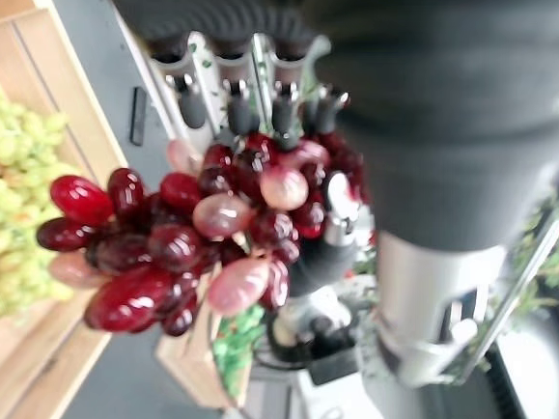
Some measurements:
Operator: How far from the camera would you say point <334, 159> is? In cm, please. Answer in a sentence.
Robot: From where the picture was taken, point <334, 159> is about 21.8 cm away.
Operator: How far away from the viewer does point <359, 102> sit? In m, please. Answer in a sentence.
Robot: Relative to the camera, point <359, 102> sits at a depth of 0.067 m.
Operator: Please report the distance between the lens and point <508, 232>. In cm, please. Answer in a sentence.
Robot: Point <508, 232> lies at roughly 7.4 cm from the camera.
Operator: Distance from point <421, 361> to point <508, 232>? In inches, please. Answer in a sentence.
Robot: In the real scene, point <508, 232> and point <421, 361> are separated by 2.7 in, point to point.
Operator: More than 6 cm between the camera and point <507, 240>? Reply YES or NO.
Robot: YES.
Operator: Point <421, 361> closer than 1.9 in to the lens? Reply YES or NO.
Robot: NO.
